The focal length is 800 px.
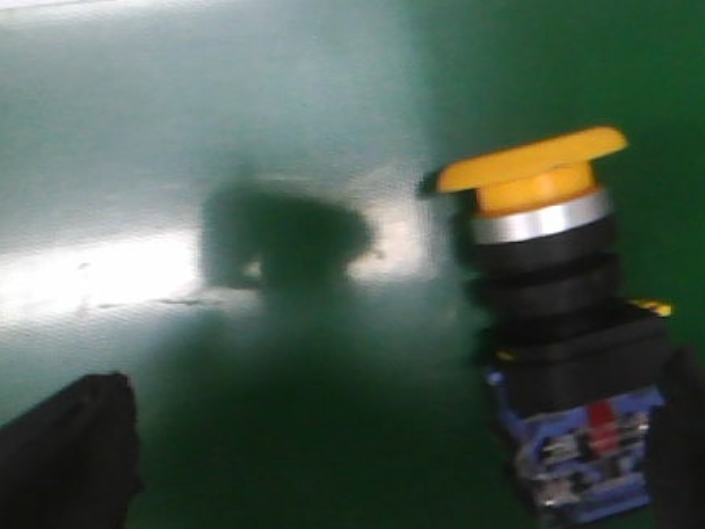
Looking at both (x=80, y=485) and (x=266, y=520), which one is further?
(x=266, y=520)

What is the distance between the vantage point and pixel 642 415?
0.161 m

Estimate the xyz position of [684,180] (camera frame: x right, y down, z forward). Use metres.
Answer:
(0.080, -0.020, 0.188)

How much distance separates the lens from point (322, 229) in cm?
18.4

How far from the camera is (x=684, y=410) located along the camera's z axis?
0.098m

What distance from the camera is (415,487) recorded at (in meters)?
0.188

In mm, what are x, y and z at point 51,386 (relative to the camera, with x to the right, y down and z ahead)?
(-66, 27, 183)

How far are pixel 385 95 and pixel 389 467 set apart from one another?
8.6 cm

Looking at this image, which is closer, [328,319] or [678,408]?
[678,408]

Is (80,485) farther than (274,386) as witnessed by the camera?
No

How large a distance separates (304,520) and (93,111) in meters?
0.103

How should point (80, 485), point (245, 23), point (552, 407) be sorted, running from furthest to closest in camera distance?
1. point (245, 23)
2. point (552, 407)
3. point (80, 485)

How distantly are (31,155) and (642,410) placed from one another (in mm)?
141

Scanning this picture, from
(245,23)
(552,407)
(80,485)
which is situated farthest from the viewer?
(245,23)

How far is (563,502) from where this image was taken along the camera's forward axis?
6.56 inches

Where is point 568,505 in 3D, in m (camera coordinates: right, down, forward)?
(0.045, 0.050, 0.167)

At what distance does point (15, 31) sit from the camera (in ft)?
0.590

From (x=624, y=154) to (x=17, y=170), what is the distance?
13.8 cm

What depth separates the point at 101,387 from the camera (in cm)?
10.4

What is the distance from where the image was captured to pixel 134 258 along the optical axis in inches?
7.19

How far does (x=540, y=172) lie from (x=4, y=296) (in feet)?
0.391

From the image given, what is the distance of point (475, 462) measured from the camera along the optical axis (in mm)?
188

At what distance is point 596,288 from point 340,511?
78 mm
